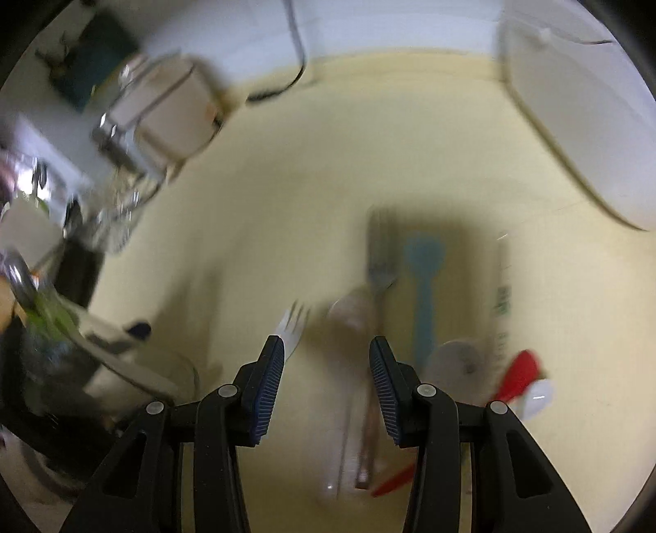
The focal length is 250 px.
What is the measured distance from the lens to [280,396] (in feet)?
0.568

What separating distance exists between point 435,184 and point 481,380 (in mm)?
171

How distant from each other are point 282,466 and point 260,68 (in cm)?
55.7

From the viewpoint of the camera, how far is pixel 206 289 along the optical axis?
23.4 centimetres

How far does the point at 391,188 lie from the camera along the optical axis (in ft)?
0.712

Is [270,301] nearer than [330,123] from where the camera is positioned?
Yes

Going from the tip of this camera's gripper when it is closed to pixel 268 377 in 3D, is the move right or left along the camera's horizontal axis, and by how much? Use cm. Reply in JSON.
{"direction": "left", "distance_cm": 2.3}

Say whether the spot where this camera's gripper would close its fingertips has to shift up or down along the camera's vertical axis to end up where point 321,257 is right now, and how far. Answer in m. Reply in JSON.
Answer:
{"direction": "up", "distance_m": 0.056}

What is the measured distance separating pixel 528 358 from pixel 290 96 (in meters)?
0.480

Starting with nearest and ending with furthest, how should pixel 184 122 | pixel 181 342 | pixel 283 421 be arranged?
pixel 283 421, pixel 181 342, pixel 184 122

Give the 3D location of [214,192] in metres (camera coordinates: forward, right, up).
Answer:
(0.294, -0.144, 0.115)

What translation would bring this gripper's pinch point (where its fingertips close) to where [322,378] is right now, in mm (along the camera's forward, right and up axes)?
(41, -3, -33)

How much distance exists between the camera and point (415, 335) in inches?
6.47

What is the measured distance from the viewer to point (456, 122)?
0.758 ft

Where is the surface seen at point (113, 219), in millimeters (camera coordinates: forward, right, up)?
(302, -352, 103)

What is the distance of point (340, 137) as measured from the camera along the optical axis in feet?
0.873

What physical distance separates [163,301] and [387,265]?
0.243m

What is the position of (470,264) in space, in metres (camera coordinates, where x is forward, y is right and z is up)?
(0.170, 0.111, 0.013)

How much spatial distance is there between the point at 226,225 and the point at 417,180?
204mm

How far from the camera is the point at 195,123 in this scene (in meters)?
0.317

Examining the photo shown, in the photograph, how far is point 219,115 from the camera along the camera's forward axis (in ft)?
1.192

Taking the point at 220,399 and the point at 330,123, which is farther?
the point at 330,123

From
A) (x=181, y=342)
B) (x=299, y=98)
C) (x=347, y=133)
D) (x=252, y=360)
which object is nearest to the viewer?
(x=252, y=360)

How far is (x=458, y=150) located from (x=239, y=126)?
34.2 centimetres

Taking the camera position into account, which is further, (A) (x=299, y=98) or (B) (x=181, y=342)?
(A) (x=299, y=98)

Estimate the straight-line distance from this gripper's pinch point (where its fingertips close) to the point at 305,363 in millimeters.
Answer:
57

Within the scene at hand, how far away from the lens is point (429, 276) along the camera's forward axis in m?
0.177
